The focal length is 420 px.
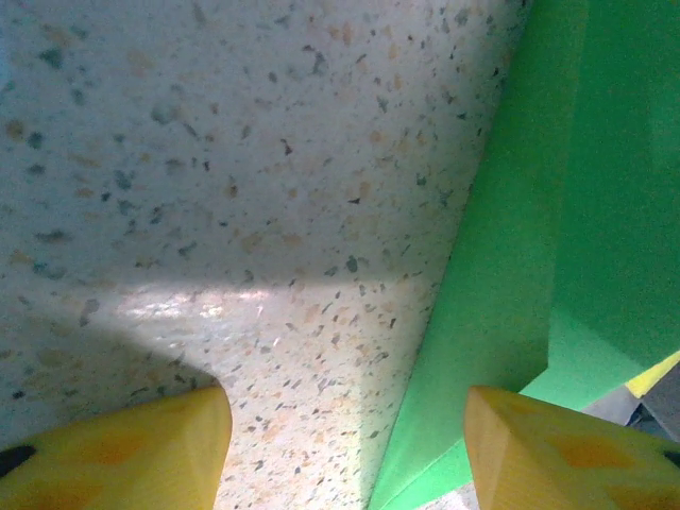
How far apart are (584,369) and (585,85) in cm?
7.6

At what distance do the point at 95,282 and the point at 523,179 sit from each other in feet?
0.294

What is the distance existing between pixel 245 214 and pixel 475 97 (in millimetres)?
63

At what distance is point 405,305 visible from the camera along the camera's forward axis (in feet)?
0.391

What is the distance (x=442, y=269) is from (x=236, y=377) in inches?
2.59

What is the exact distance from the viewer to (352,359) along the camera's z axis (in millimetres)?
115

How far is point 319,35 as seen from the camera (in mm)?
69

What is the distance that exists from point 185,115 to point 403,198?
0.054 metres

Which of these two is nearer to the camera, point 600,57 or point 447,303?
point 600,57

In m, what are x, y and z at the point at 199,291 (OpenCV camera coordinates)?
(-0.026, 0.007, 0.077)

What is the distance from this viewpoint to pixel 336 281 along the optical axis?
0.098 meters

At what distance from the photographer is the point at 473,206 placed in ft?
0.364

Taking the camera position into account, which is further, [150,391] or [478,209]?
[478,209]

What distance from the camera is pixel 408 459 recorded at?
135 mm

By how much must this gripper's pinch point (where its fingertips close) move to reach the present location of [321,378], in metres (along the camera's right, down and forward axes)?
(-0.006, -0.001, 0.018)

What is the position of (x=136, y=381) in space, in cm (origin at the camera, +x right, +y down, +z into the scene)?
(-3.8, 2.4, 7.7)

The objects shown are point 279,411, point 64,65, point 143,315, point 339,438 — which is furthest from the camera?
point 339,438

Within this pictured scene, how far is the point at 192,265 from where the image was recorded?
0.074 meters

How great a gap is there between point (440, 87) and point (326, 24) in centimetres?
3.3

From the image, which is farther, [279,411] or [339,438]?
[339,438]

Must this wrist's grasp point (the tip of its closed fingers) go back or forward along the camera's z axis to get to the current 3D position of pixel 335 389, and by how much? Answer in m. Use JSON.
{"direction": "forward", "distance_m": 0.024}

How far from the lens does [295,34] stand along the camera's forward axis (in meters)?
0.067

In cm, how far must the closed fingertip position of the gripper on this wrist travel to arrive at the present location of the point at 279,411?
2.2

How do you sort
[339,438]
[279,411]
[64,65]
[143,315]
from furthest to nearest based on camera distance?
1. [339,438]
2. [279,411]
3. [143,315]
4. [64,65]

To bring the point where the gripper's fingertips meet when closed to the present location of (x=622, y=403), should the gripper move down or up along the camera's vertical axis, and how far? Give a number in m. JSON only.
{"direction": "down", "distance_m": 0.133}

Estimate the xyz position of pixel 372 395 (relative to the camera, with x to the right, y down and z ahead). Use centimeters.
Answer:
(1.0, 4.5, 13.0)

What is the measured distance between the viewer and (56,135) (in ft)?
0.177
